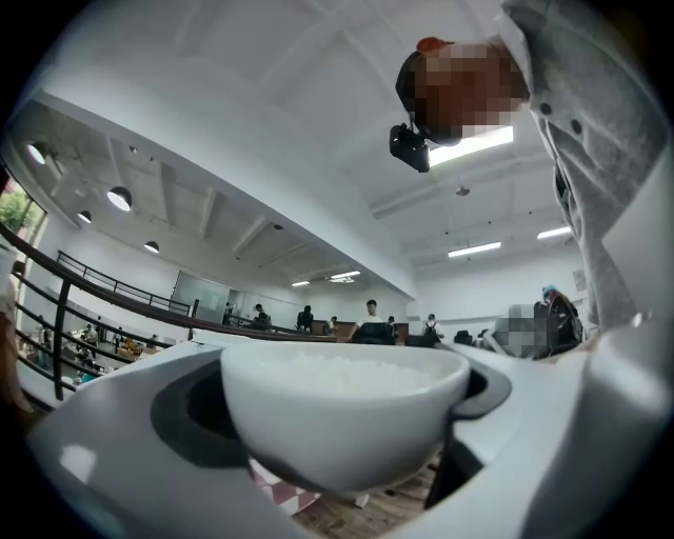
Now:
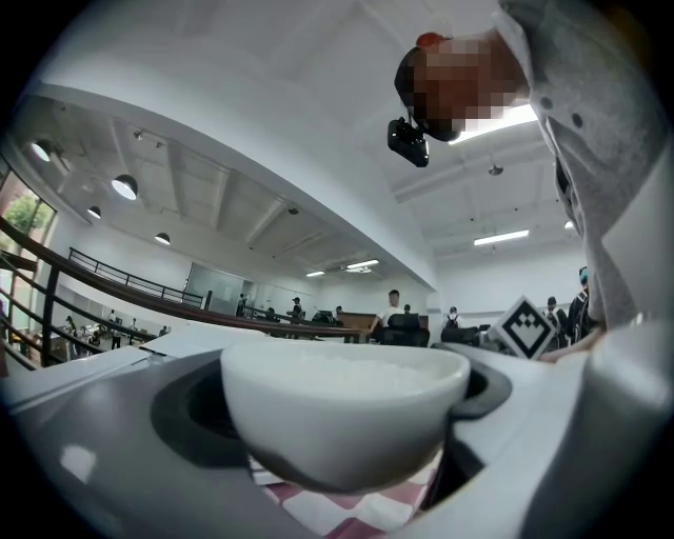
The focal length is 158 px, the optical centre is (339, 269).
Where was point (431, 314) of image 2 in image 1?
[411, 321]
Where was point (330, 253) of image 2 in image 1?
[314, 263]
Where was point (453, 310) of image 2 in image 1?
[431, 317]
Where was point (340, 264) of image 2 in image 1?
[324, 275]
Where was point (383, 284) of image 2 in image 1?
[366, 294]
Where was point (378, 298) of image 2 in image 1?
[357, 307]
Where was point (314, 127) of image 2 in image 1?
[297, 153]
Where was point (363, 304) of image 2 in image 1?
[345, 313]
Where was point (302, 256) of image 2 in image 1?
[288, 266]
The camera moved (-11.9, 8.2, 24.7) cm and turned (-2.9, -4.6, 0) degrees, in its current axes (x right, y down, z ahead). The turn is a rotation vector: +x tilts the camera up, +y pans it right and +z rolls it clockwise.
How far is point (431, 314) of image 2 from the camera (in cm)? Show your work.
In image 1: (411, 321)
Lens distortion: too large to triangulate
Depth by eye ≈ 443.8 cm
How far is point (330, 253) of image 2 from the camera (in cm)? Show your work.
In image 1: (314, 263)
Lens distortion: small
Corrected for the turn = (314, 263) rotated by (2.9, 4.6, 0) degrees = (327, 255)
Disparity in x = 327 − 330 = -3 px, too small to triangulate
Depth by eye ≈ 604.3 cm
